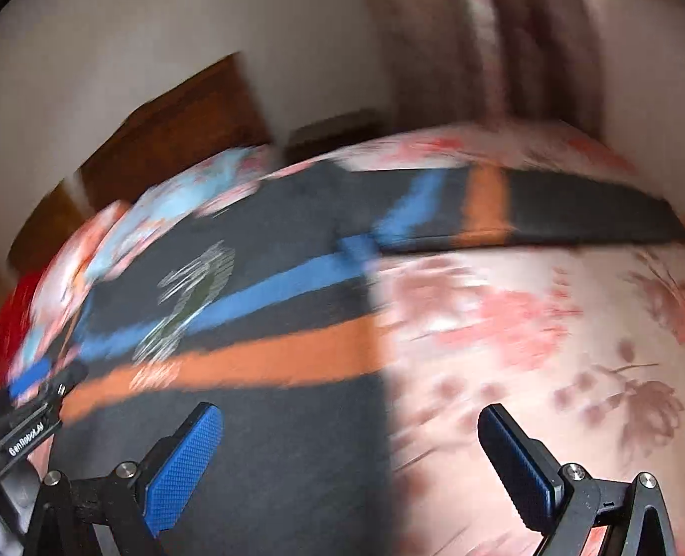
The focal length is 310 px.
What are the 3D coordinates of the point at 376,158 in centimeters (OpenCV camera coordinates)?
(4.4, -16.3, 39.0)

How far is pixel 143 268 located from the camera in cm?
38.0

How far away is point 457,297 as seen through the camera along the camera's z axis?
7.41 inches

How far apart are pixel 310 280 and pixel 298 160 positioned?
1.379m

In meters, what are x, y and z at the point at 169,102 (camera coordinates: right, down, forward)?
(-1.018, -1.075, 1.388)

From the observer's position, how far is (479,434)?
94 mm

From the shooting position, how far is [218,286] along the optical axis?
0.271 m

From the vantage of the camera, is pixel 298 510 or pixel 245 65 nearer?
pixel 298 510

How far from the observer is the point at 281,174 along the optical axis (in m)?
0.458

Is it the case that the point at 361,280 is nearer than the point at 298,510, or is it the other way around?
the point at 298,510

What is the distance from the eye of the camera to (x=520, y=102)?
1.309 ft

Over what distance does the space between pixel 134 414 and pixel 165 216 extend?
908 mm

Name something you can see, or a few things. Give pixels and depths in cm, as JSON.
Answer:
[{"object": "bed", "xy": [552, 341], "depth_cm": 14.3}]

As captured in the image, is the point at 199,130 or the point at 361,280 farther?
the point at 199,130

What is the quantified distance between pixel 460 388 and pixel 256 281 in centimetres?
18.2

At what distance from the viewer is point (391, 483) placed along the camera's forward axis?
113 mm

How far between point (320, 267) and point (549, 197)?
0.208 m

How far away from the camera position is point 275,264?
0.261 metres
